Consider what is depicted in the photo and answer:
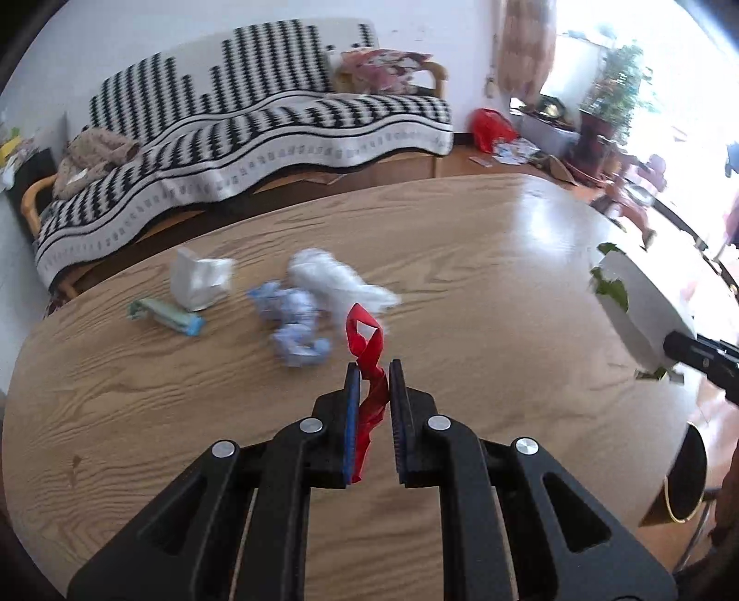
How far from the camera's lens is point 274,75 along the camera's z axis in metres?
0.918

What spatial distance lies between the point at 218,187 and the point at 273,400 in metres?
0.714

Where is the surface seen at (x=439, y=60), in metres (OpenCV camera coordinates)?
(0.453, -1.596, 1.351)

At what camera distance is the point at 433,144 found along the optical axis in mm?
946

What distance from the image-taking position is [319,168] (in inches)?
32.06

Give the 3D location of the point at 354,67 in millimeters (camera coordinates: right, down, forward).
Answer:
(-71, -999, 918)

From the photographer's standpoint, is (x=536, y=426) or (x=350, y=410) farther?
(x=536, y=426)

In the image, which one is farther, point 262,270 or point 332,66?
point 332,66

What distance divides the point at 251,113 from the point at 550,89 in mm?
2597

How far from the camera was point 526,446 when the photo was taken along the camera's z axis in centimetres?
6.1

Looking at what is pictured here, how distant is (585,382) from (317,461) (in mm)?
253

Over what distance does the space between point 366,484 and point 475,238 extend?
0.297 m

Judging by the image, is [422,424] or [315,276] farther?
[315,276]

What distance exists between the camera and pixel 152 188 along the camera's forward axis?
584 millimetres

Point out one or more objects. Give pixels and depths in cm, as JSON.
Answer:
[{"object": "wooden table", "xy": [485, 286], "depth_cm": 27.8}, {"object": "crumpled white bag", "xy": [332, 277], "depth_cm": 24.6}, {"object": "red bag", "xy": [489, 127], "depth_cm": 172.6}, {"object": "white pouch", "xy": [201, 282], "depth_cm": 22.4}, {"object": "pale green packet", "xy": [166, 316], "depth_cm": 22.8}]

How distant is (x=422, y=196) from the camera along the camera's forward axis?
0.402 meters

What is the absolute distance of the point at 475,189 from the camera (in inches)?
16.90

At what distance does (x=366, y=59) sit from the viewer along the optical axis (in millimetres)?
887
